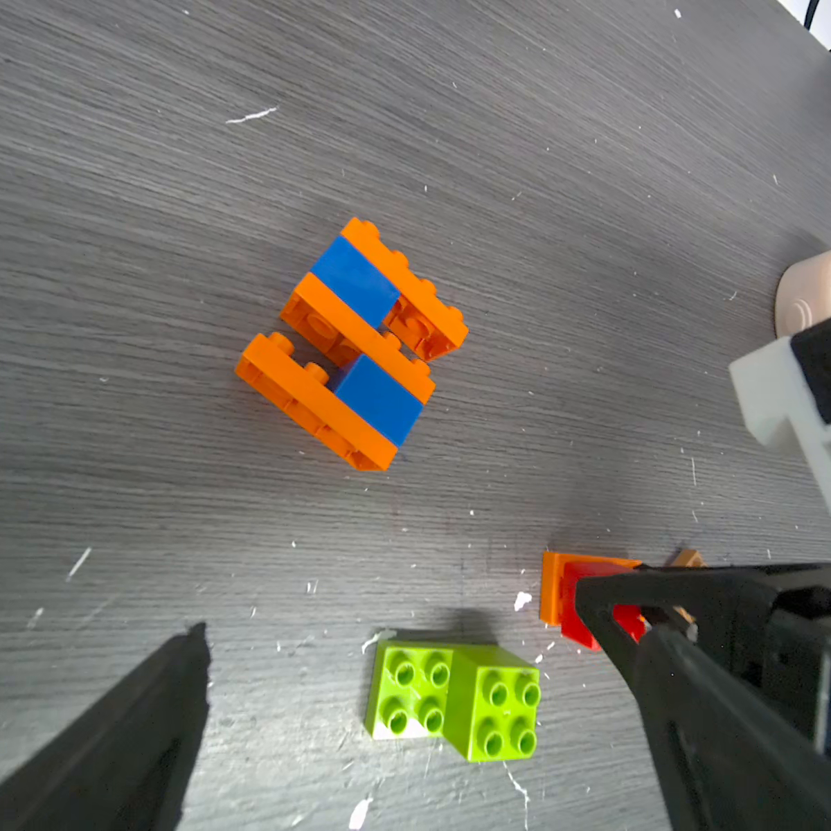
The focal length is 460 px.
can u tell if the green two-by-four brick at pixel x=456, y=690 is left or right of gripper
(A) left
(B) right
B
To center the small green square brick at pixel x=414, y=667 on the gripper's axis, what sideways and vertical motion is required?
(A) 0.1 in right, 3.3 in down
(B) 0.1 in right, 3.3 in up
A
How far away along the pointing direction is the green two-by-four brick at pixel x=456, y=690 from the gripper fingertips?
(A) 2.3 in
(B) 5.0 in
A
Up or down in my own frame, to aim at the green two-by-four brick at pixel x=456, y=690?
(A) up
(B) down
B
Teleop check — nudging the hand 3.5 in forward, would it still be short of the small green square brick at pixel x=414, y=667?
(A) Yes
(B) No
B
